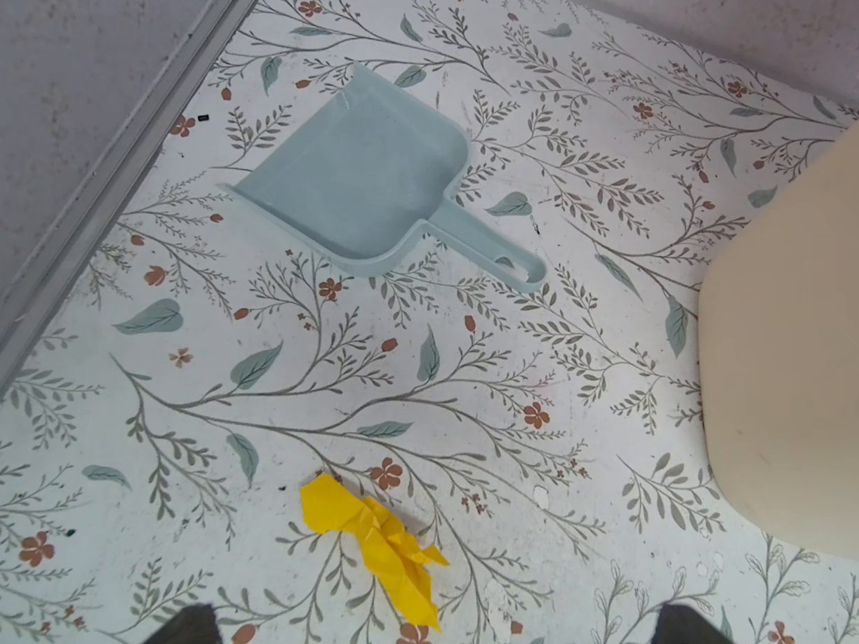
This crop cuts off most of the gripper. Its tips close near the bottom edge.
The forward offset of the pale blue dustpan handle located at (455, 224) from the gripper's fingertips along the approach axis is 24.5 cm.
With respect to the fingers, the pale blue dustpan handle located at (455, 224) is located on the right.
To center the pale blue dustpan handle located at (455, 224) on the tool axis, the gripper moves 1.6 cm right and 2.7 cm up.
